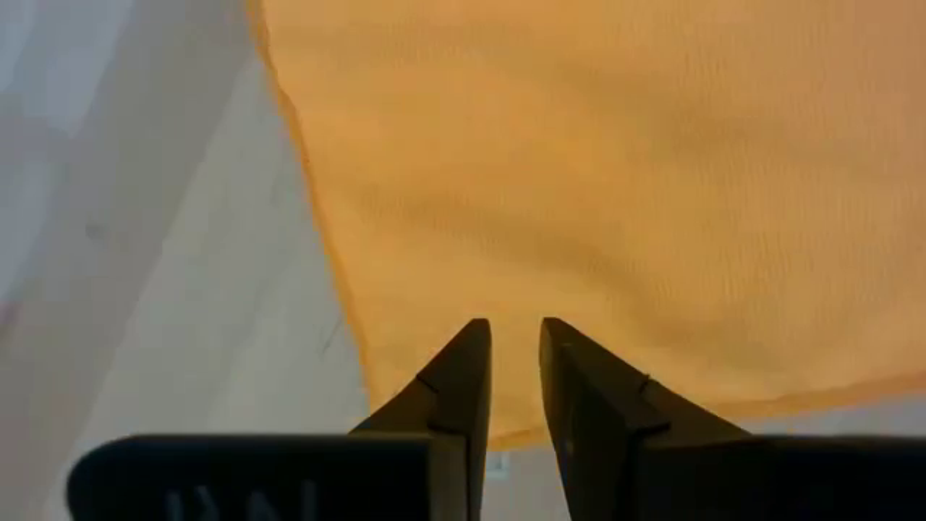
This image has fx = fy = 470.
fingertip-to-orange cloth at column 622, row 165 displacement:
40 millimetres to the right, 34 millimetres up, 58 millimetres forward
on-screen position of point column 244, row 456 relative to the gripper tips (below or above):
below
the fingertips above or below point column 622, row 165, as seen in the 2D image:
below
